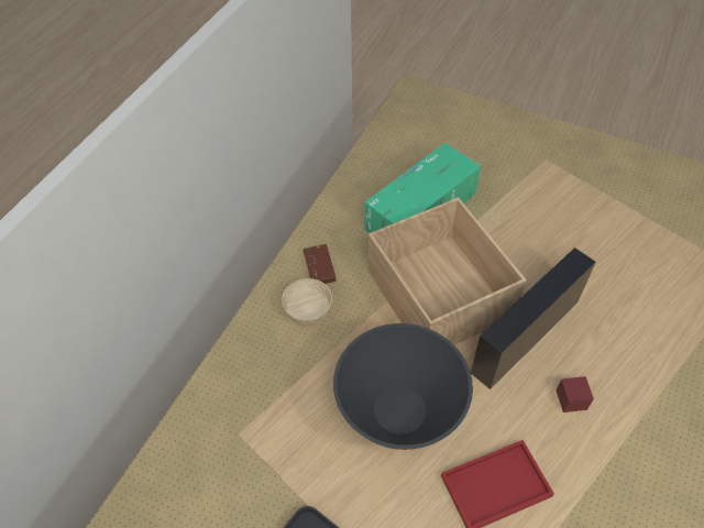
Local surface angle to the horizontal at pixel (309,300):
0 deg
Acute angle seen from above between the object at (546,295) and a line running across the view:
44 deg
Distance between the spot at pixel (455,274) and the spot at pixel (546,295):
17 cm
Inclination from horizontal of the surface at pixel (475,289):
0 deg
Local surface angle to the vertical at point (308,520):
90 deg
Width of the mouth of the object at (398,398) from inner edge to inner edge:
16 cm
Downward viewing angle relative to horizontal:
53 deg
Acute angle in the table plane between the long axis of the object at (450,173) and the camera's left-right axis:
44 deg
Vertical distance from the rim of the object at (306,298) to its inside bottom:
2 cm
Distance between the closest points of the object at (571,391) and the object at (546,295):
6 cm
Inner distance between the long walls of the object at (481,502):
7 cm
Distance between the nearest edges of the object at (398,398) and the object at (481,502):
4 cm
